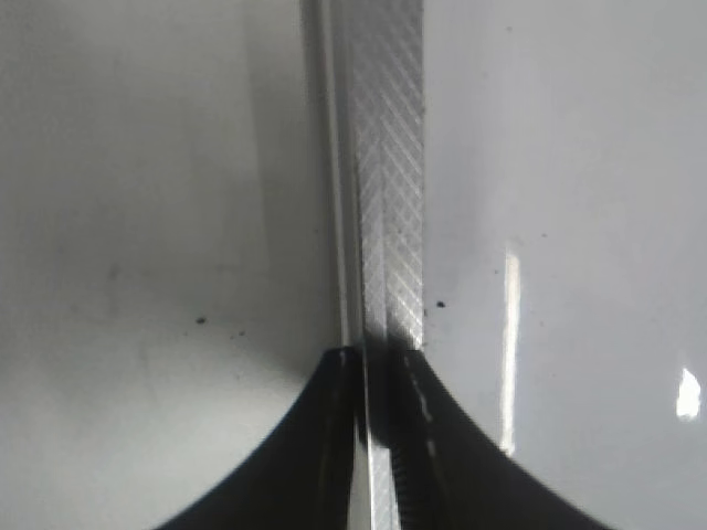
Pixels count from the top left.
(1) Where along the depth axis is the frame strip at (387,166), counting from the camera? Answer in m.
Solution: ~0.103 m
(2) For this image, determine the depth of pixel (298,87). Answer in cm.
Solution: ~9.7 cm
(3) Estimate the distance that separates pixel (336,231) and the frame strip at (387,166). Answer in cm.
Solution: ~1.7 cm
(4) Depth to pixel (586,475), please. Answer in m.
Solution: ~0.155 m
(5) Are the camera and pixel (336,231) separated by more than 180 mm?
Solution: nope
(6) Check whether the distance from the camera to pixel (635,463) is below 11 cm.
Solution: nope
